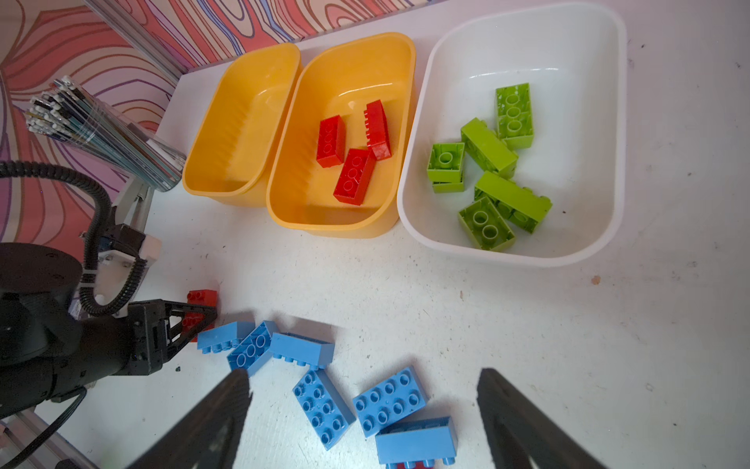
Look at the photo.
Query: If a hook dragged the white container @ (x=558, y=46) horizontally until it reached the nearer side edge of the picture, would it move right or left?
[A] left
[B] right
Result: [B] right
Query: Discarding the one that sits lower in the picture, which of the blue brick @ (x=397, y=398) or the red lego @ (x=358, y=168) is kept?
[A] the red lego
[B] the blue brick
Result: [A] the red lego
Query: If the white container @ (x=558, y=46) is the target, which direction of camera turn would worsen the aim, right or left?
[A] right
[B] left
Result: [B] left
